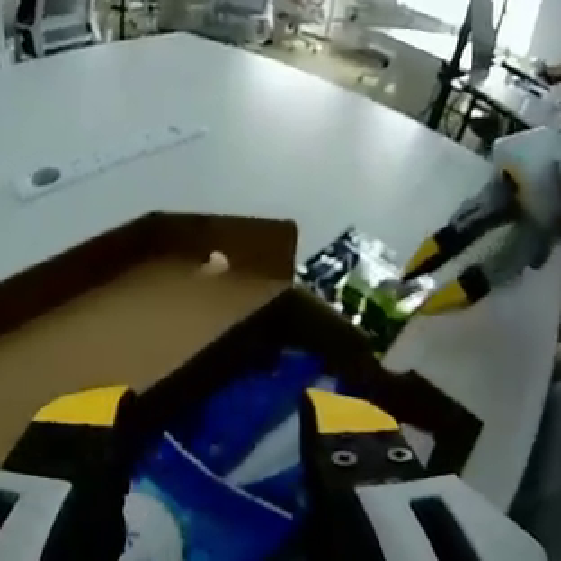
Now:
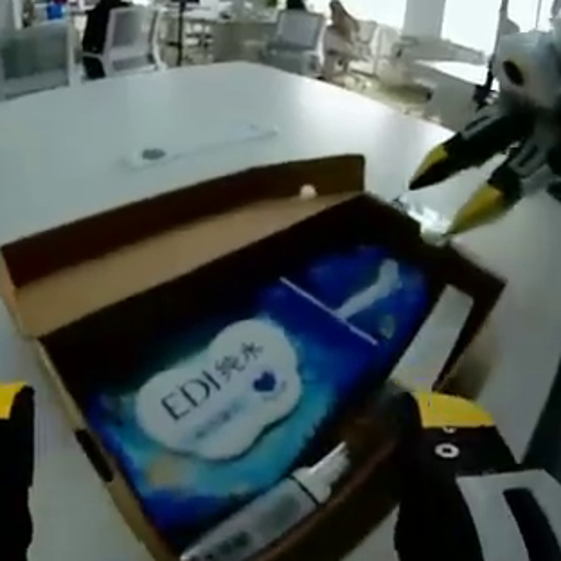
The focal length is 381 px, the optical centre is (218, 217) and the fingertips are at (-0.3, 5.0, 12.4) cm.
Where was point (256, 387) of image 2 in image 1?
out of view
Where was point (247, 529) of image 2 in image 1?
out of view
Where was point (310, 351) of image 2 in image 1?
[199, 529]
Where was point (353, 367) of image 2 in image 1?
[255, 545]
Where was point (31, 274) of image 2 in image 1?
out of view
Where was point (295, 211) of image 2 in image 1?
[200, 302]
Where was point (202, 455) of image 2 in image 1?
out of view
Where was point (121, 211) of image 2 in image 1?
out of view
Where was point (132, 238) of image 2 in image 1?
out of view
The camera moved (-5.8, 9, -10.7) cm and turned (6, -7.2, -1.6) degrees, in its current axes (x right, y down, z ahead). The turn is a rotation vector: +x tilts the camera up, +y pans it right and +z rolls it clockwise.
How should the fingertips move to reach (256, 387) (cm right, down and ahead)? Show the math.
Same point in image 1: out of view, so can't triangulate
Estimated depth ≈ 21.7 cm
Right of the camera ≈ 2.4 cm
Down from the camera ≈ 10.4 cm
From the fingertips = (right, down, depth) - fingertips = (2.4, 10.4, 21.7) - (-0.3, 5.0, 12.4) = (2.7, 5.4, 9.3) cm
If I closed now, would that point be between the fingertips? no
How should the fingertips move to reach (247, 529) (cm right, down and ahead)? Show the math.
Same point in image 1: out of view, so can't triangulate
Estimated depth ≈ 14.8 cm
Right of the camera ≈ 1.5 cm
Down from the camera ≈ 16.1 cm
From the fingertips = (right, down, depth) - fingertips = (1.5, 16.1, 14.8) - (-0.3, 5.0, 12.4) = (1.8, 11.1, 2.4) cm
If I closed now, would that point be between the fingertips? no
